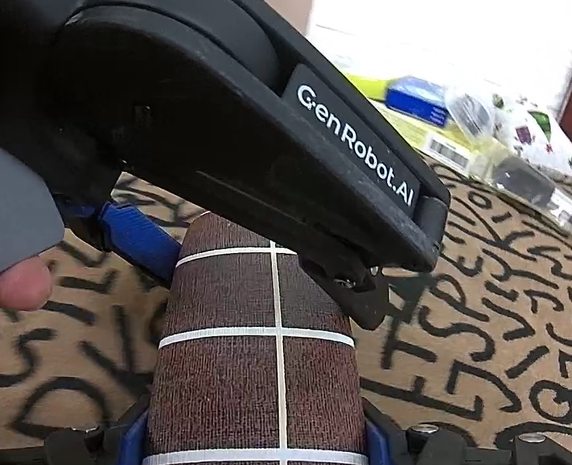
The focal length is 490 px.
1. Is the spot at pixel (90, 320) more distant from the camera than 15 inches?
no
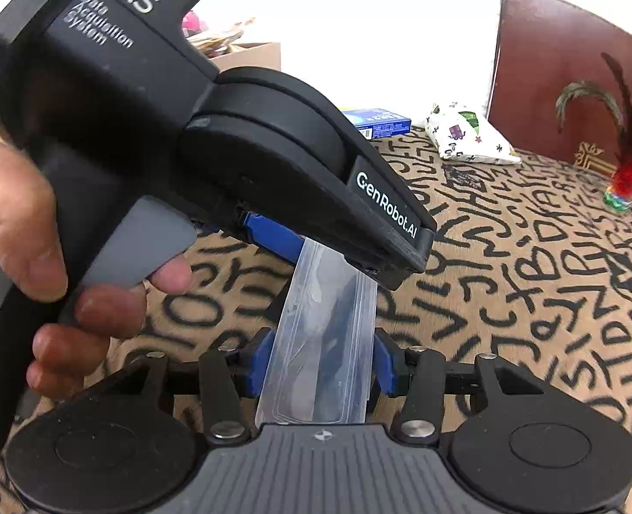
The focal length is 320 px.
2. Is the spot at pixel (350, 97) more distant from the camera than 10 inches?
yes
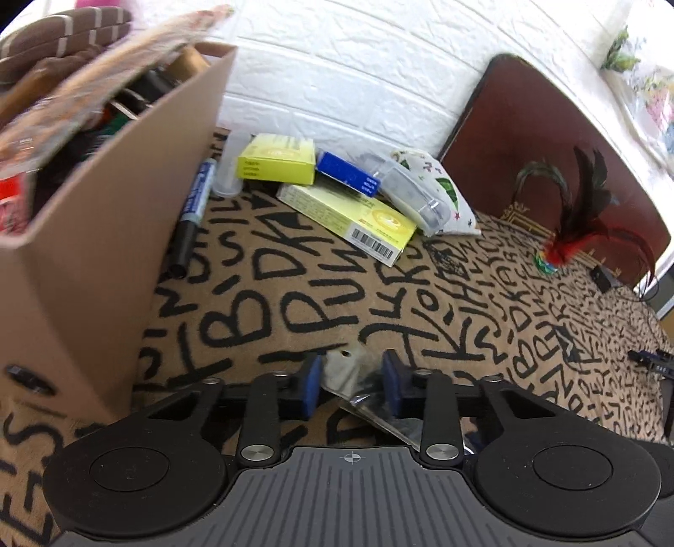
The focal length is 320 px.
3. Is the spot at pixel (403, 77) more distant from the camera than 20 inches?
no
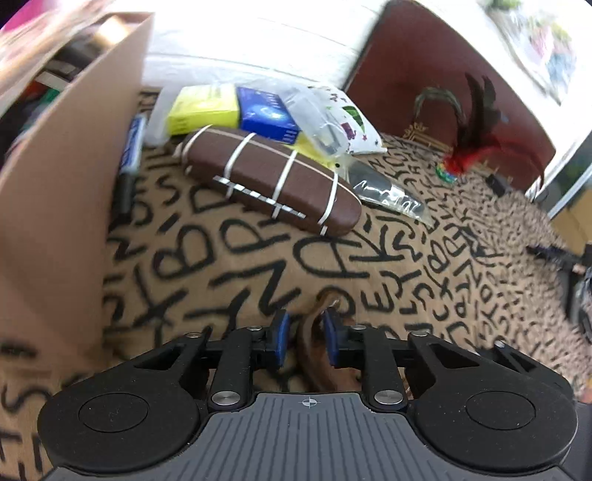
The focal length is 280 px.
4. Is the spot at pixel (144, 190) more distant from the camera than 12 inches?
no
